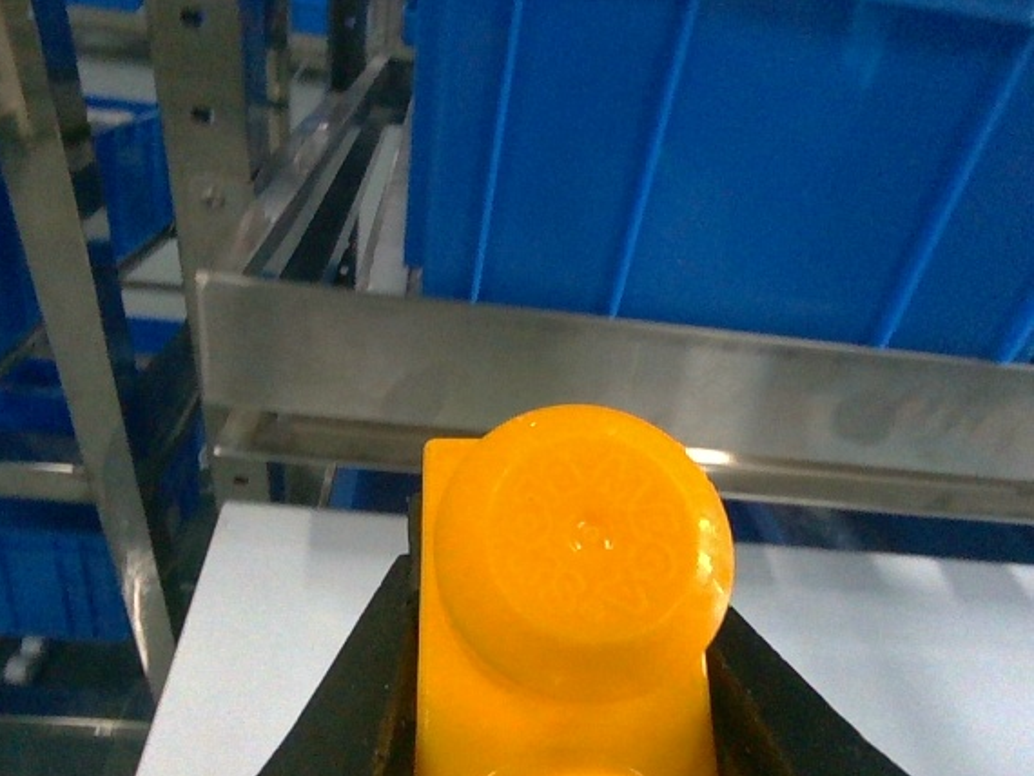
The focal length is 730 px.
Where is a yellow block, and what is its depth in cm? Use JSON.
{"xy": [575, 539], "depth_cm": 6.8}
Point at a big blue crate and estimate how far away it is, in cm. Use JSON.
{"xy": [790, 151], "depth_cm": 30.4}
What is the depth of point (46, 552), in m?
0.808
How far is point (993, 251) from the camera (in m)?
0.328
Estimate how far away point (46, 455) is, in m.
0.557
